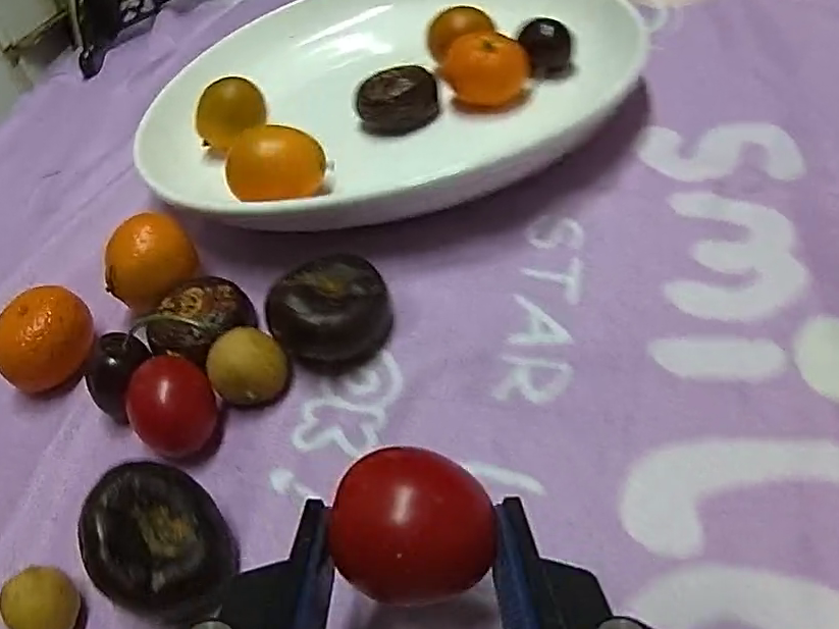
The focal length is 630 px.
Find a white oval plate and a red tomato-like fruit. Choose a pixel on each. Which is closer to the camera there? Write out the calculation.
White oval plate: pixel (310, 50), depth ≈ 35.5 cm
Red tomato-like fruit: pixel (412, 520), depth ≈ 10.6 cm
Comparison: 10.6 < 35.5
Answer: red tomato-like fruit
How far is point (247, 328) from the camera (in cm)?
19.4
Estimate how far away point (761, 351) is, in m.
0.166
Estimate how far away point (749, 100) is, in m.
0.246
